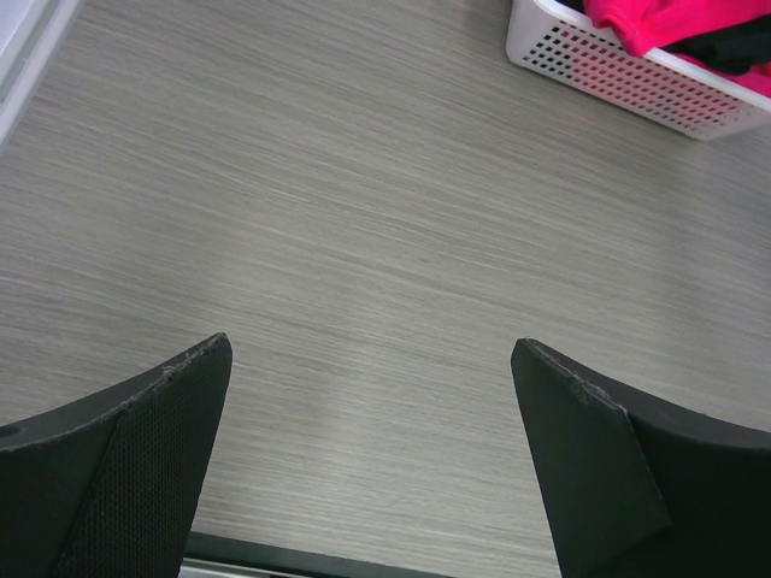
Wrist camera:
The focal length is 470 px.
1. The red cloth located at column 646, row 24 - right of the hand or not?
yes
2. How much lateral travel brings the tool tip in line with the white slotted basket located at column 552, row 41, in cm? No need to be exact. Say it as you would aloud.
sixteen centimetres right
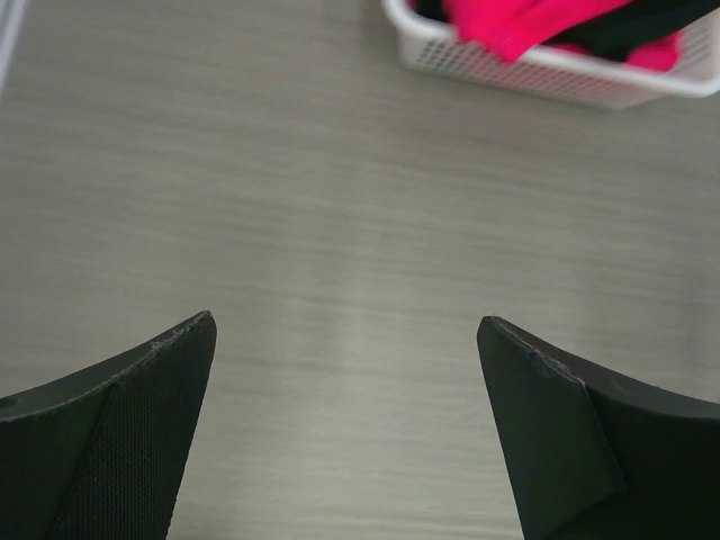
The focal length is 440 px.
3. The white slotted basket located at column 546, row 72 - right of the hand or not?
yes
